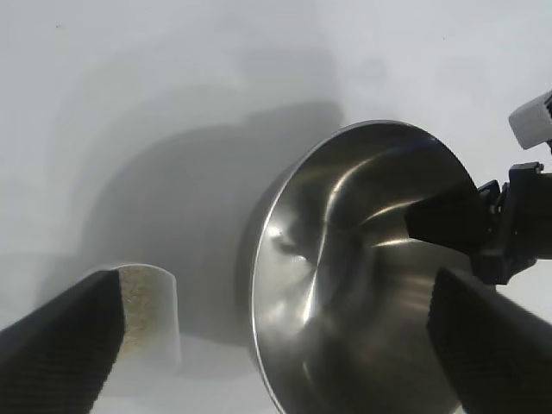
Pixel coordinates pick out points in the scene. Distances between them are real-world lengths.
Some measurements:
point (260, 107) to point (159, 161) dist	101 mm
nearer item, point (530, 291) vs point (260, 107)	Point (260, 107)
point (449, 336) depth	113 mm
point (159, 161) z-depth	342 mm
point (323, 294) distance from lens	371 mm
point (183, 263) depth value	345 mm
